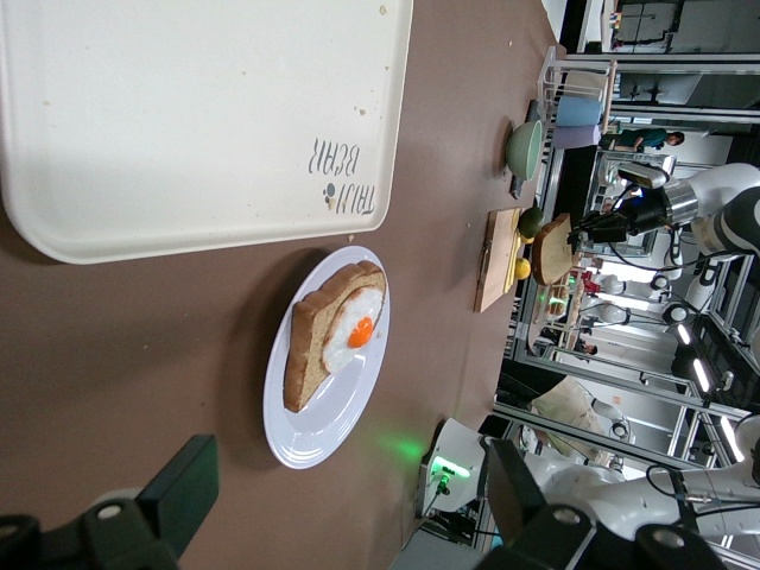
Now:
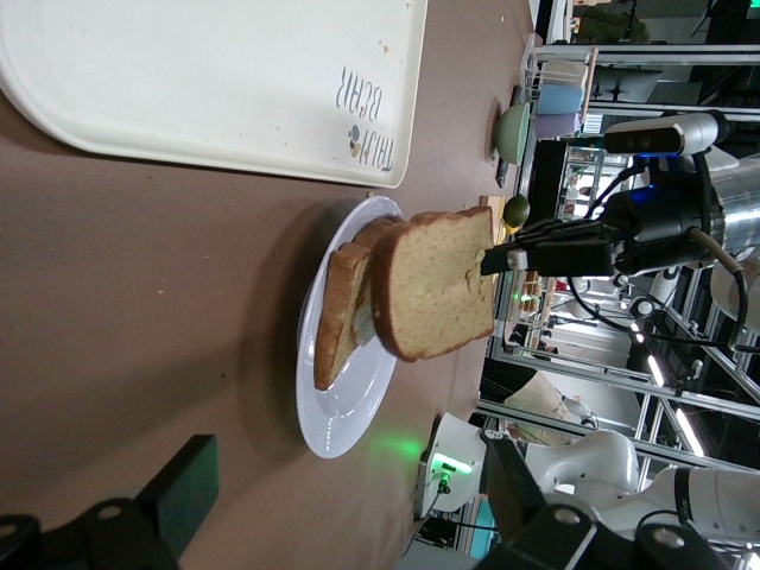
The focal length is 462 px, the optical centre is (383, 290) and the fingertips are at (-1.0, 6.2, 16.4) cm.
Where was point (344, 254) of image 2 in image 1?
[306, 305]
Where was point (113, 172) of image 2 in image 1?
[102, 270]
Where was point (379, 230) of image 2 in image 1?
[345, 278]
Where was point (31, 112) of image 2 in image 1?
[35, 246]
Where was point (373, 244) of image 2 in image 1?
[337, 292]
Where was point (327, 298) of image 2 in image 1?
[293, 340]
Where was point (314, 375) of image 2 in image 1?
[283, 401]
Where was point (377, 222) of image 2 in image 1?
[345, 269]
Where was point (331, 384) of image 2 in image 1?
[304, 406]
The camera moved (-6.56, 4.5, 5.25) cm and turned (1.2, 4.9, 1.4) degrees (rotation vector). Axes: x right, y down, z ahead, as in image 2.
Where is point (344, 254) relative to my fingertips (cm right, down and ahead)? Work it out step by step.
In image 1: (306, 305)
Lens distortion: small
Corrected for the turn = (306, 305) rotated by (-1.2, -4.9, -1.4) degrees = (265, 317)
Disparity in x = 265 - 344 = -79 px
Pixels from centre = 265 - 383 = -118 px
Depth = (focal length * move right - pixels from centre * move ahead) / disparity = (462 * (-6.56) - (-118) * 5.25) / (-79) = (-3030.72 - (-619.5)) / (-79) = -2411.22 / (-79) = 30.5 cm
Right of the camera = (x - centre x) * depth / focal length = (344 - 383) * 30.5 / 462 = -2.6 cm
Down from the camera = (y - centre y) * depth / focal length = (254 - 290) * 30.5 / 462 = -2.4 cm
From the fingertips = (right, down, depth) - fingertips = (-2.6, -2.4, 30.5) - (-1.0, 6.2, 16.4) = (-1.6, -8.6, 14.1) cm
Between the fingers? no
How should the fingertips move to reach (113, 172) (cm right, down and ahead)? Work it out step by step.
In image 1: (102, 270)
Lens distortion: small
Corrected for the turn = (102, 270) rotated by (-1.2, -4.9, -1.4) degrees = (45, 287)
Disparity in y = 287 - 172 = 115 px
Pixels from centre = 287 - 290 = -3 px
Depth = (focal length * move down - pixels from centre * move ahead) / disparity = (462 * 4.5 - (-3) * 5.25) / 115 = (2079 - (-15.75)) / 115 = 2094.75 / 115 = 18.2 cm
Right of the camera = (x - centre x) * depth / focal length = (113 - 383) * 18.2 / 462 = -10.6 cm
Down from the camera = (y - centre y) * depth / focal length = (172 - 290) * 18.2 / 462 = -4.6 cm
From the fingertips = (right, down, depth) - fingertips = (-10.6, -4.6, 18.2) - (-1.0, 6.2, 16.4) = (-9.6, -10.8, 1.8) cm
Between the fingers? no
